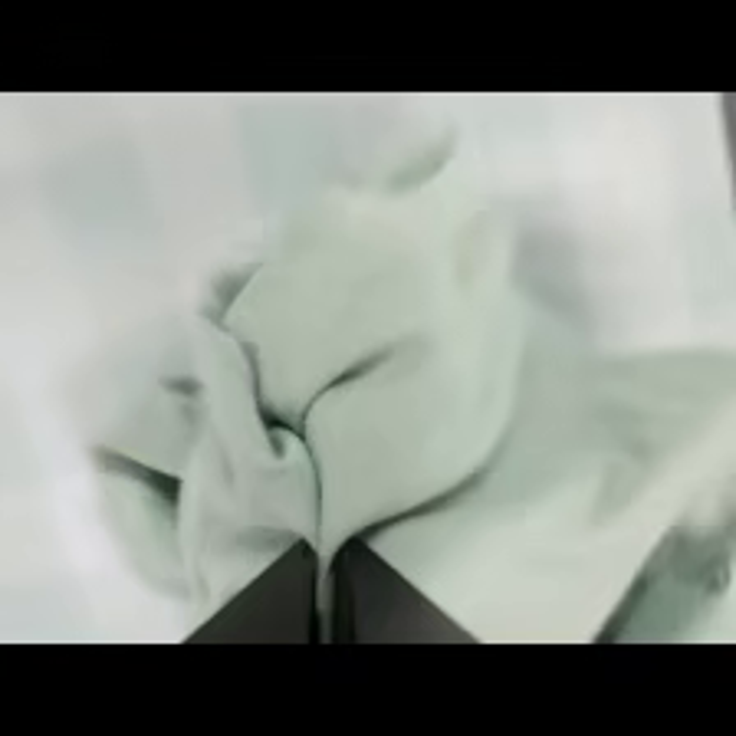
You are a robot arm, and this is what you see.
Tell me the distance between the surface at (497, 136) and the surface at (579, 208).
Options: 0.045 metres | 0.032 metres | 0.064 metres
0.045 metres
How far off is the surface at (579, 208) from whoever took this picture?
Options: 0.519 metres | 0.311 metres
0.311 metres
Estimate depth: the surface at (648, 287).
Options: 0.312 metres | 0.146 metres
0.312 metres
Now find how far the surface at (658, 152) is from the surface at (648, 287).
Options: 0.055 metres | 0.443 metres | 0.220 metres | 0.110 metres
0.055 metres
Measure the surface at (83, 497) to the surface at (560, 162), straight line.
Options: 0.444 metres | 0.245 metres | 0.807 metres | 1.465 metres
0.245 metres
